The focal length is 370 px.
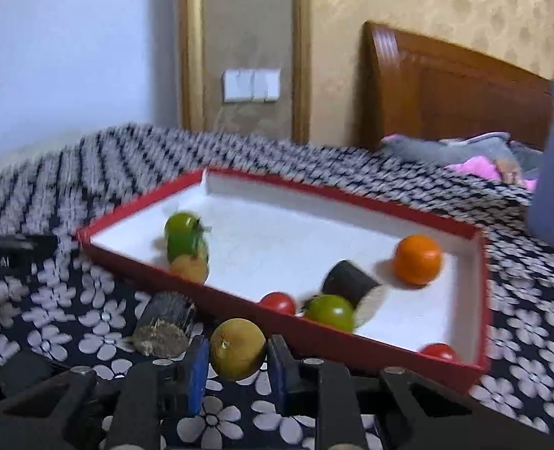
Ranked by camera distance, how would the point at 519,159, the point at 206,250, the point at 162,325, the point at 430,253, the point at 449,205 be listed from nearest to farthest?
the point at 162,325
the point at 430,253
the point at 206,250
the point at 449,205
the point at 519,159

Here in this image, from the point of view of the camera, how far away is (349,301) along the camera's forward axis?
23.1 centimetres

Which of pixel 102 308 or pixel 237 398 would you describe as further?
pixel 102 308

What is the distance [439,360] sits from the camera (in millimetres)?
176

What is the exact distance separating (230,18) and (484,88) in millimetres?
1073

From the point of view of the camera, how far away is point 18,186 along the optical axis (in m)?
0.497

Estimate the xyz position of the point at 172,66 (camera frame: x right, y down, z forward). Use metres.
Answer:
(-0.312, -0.501, 1.053)

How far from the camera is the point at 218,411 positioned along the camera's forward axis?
0.571ft

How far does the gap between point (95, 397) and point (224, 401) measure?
0.123m

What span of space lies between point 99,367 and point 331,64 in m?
1.209

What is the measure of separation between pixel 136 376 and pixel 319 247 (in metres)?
0.268

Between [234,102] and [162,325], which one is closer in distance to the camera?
[162,325]

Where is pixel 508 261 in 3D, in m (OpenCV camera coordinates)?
(0.246, 0.032, 0.338)

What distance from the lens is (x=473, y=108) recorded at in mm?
1335

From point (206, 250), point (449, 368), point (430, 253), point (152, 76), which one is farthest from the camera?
point (152, 76)

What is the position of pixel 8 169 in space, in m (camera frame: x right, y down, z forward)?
(-0.518, -0.121, 0.587)

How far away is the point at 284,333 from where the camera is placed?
0.214 m

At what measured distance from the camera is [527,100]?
145.1 centimetres

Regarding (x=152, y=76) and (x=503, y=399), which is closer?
(x=503, y=399)

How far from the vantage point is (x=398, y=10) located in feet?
3.881

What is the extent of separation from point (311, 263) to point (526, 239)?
29.6cm

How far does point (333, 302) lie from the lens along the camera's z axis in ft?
0.717

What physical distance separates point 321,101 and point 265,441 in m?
1.191
